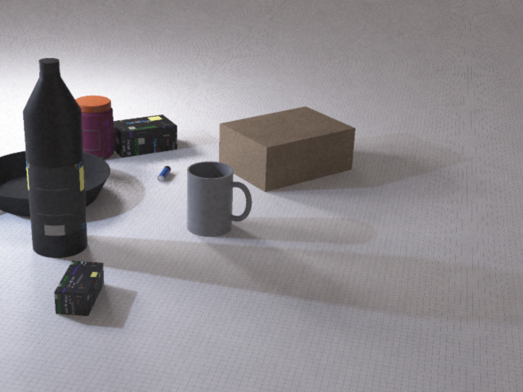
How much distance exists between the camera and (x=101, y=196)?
1.61 meters

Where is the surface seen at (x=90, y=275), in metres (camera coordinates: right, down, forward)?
(-0.249, 0.116, 1.269)

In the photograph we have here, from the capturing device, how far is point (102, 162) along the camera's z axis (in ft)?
5.42

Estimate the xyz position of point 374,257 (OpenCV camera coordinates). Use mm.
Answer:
(186, 102, 1435)

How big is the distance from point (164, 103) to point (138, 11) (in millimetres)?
1027

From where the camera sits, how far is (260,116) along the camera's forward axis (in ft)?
5.87

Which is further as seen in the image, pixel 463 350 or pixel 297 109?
pixel 297 109

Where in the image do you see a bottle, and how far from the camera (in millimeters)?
(55, 166), 1327 millimeters

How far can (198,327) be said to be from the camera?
4.012 feet

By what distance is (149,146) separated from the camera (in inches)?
71.32

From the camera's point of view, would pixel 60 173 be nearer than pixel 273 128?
Yes

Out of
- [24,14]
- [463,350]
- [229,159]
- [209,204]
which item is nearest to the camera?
[463,350]

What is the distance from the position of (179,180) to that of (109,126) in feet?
0.63

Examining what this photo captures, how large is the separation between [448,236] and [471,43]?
1.46m

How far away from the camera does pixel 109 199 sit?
1.60 m

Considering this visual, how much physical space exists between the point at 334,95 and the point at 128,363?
4.142 feet

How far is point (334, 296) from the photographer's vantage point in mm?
1314

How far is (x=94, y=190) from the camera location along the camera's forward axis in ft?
5.08

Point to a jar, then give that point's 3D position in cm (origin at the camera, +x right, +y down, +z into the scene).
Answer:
(97, 125), at (-32.6, -14.1, 173.7)
